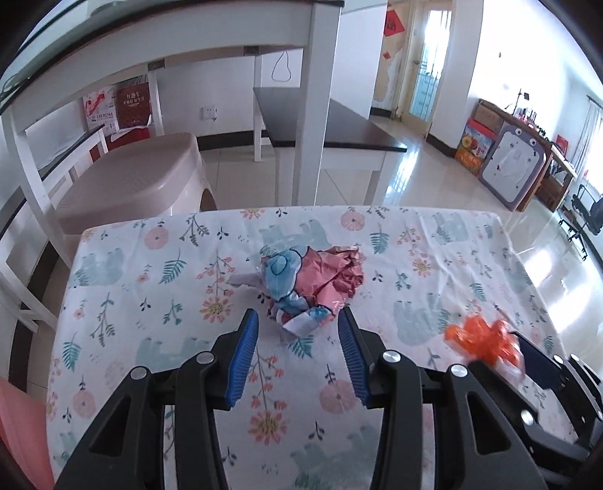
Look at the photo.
How far is the crumpled wrapper @ (317, 285) from where the picture was taken?
=> Approx. 12.9 centimetres.
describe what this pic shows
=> A black gripper with blue fingertips reaches toward a crumpled blue and pink shiny item on a patterned cloth, with an orange one off to the right and a tiled room with tables and seats behind.
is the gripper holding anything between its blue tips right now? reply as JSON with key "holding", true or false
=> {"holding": false}
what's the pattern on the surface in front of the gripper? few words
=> flowers, leaves and animal shapes
